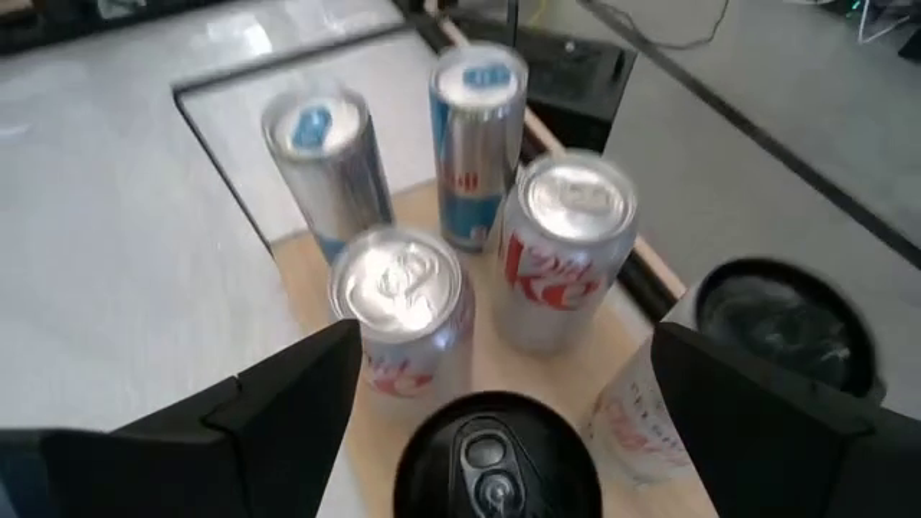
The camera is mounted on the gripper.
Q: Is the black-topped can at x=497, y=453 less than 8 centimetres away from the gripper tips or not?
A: Yep
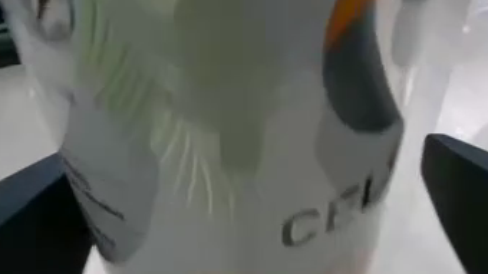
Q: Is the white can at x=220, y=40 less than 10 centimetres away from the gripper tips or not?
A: Yep
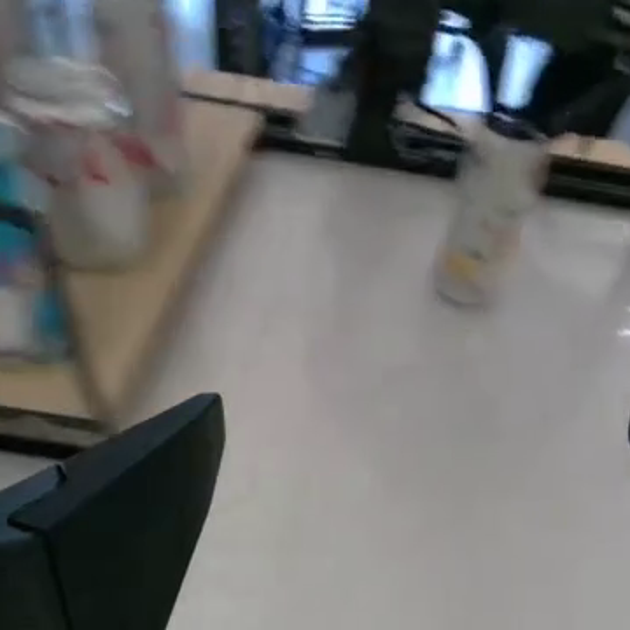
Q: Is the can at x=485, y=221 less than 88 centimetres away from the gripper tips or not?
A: Yep
